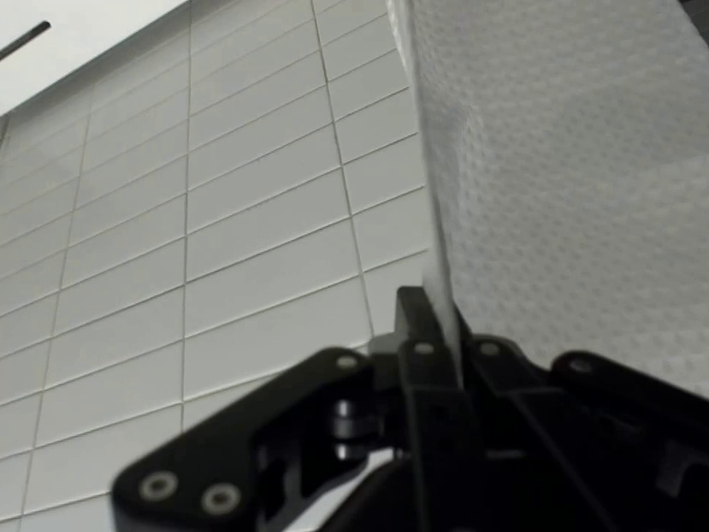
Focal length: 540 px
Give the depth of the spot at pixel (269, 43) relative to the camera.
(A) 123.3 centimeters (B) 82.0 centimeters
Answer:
(B) 82.0 centimeters
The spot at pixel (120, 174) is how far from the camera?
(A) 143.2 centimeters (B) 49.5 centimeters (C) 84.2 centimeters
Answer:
(C) 84.2 centimeters
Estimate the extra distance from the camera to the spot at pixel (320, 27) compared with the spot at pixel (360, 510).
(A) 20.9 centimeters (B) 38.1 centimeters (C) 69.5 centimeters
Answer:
(C) 69.5 centimeters
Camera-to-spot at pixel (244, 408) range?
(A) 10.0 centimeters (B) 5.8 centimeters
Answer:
(A) 10.0 centimeters
